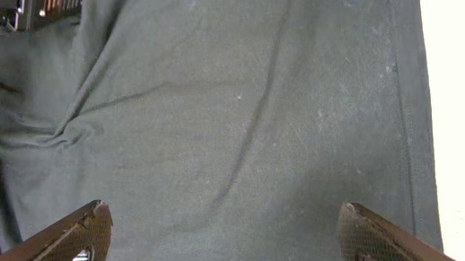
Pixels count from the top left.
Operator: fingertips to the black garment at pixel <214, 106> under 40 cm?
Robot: yes
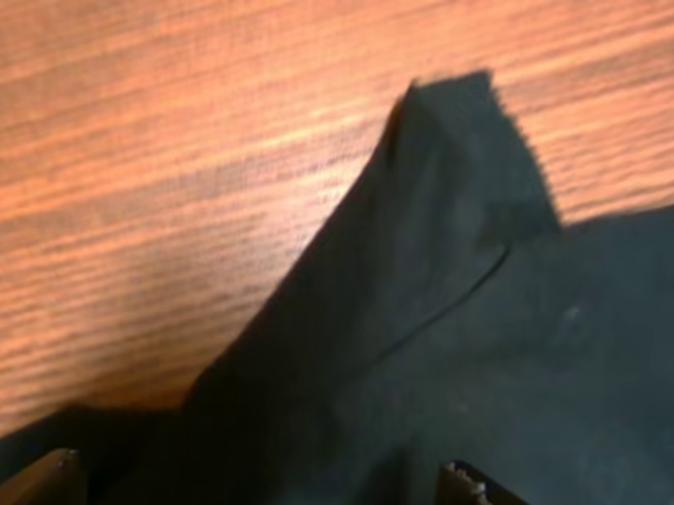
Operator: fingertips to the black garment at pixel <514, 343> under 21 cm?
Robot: yes
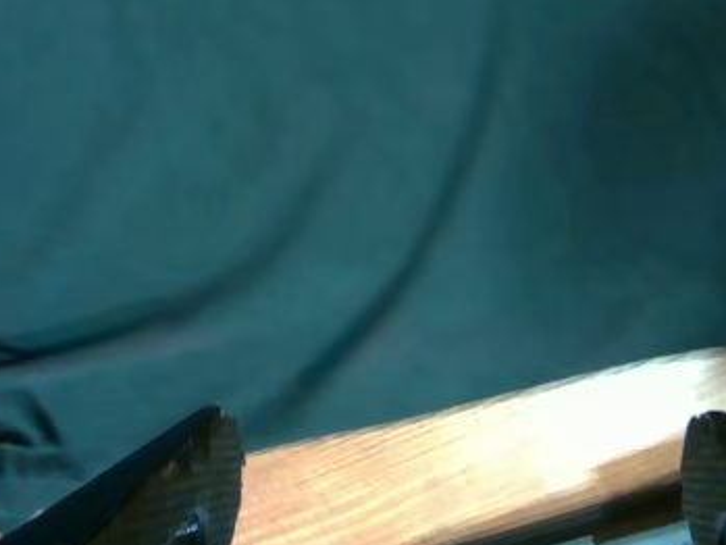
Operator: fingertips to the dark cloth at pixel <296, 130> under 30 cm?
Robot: yes
